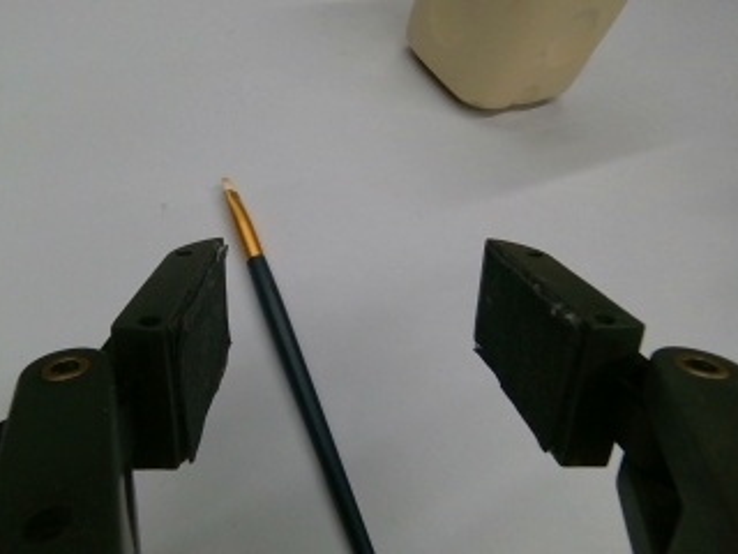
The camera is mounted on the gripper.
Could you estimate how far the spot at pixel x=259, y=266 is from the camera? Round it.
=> 0.18 metres
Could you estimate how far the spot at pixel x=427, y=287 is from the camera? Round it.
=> 0.20 metres
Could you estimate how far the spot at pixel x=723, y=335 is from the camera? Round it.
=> 0.23 metres
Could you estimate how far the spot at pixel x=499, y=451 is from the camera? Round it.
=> 0.17 metres
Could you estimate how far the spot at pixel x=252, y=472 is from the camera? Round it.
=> 0.14 metres
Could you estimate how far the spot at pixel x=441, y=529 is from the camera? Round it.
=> 0.15 metres
